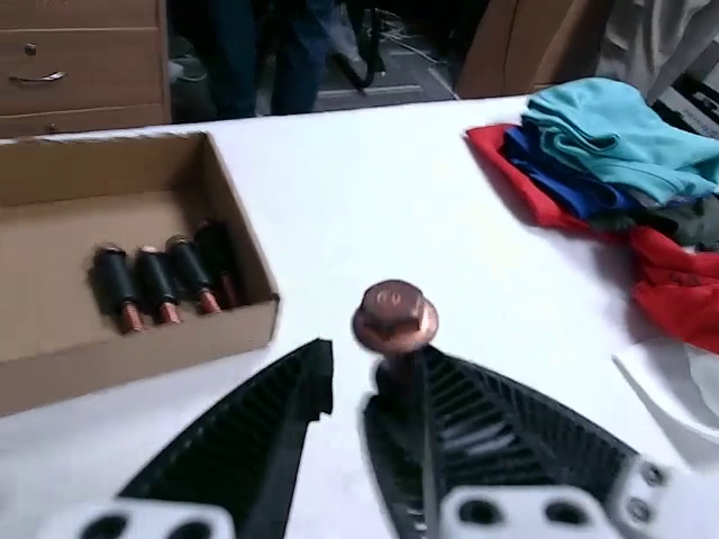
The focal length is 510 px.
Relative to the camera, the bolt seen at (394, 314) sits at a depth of 13 cm.
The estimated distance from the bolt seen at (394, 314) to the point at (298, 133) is 37 cm.
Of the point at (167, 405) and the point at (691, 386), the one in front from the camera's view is the point at (167, 405).
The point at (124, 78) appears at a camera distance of 113 cm.
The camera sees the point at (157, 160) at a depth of 36 cm.
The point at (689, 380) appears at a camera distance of 39 cm.
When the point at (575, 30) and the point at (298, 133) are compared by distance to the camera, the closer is the point at (298, 133).
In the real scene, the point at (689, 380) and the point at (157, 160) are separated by 43 cm, point to point.
